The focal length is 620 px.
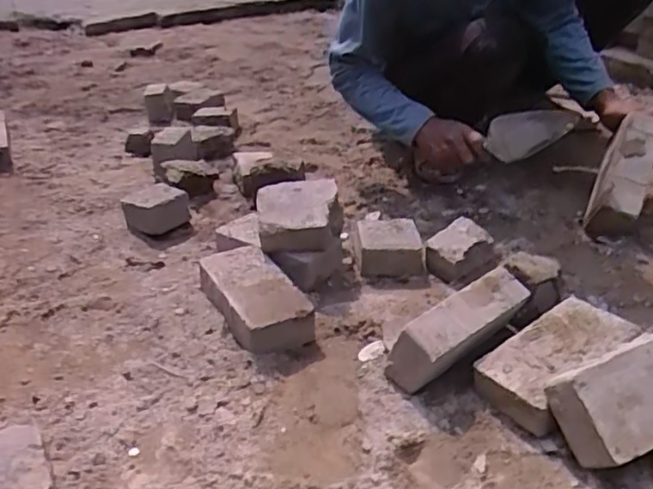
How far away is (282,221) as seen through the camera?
96.6 cm

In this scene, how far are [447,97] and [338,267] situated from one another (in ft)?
1.205

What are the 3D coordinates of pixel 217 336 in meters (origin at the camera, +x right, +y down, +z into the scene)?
(-0.157, 0.133, 0.888)

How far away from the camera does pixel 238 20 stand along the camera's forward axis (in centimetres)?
247.7

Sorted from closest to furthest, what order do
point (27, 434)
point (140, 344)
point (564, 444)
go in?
point (27, 434)
point (564, 444)
point (140, 344)

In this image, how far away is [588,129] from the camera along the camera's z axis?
1304mm

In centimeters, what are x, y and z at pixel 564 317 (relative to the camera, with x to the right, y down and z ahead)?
(31.4, 9.7, 83.7)

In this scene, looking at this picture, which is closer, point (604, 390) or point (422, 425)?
point (604, 390)

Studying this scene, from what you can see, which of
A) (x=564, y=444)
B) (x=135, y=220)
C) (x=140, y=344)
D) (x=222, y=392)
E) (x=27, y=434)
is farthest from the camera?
(x=135, y=220)

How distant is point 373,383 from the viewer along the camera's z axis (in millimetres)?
833

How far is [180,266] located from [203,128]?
492 millimetres

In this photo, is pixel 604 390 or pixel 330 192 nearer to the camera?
pixel 604 390

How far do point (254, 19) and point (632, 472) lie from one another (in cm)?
211.7

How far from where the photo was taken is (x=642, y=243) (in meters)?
1.057

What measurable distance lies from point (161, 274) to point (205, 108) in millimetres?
662

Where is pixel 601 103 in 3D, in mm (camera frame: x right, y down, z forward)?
(499, -256, 1151)

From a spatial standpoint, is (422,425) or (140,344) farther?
(140,344)

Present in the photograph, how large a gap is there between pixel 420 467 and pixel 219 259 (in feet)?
1.480

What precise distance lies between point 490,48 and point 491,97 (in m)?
0.097

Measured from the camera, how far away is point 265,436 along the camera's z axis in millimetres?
754

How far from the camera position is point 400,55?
4.023 feet

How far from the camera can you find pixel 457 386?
0.842m

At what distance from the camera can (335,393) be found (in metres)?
0.820
